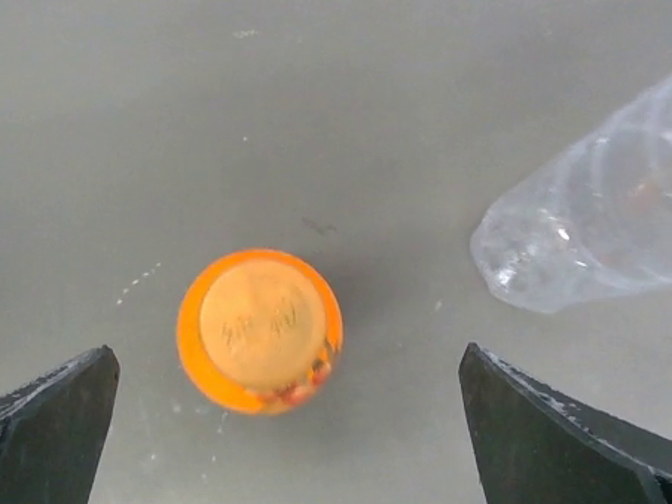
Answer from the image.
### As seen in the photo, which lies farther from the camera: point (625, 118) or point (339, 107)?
Point (339, 107)

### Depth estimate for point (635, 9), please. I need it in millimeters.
342 mm

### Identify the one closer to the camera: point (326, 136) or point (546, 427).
Point (546, 427)

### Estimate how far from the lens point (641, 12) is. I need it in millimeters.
342 mm

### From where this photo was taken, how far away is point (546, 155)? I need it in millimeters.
318 mm

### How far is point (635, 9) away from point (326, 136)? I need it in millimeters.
193 mm

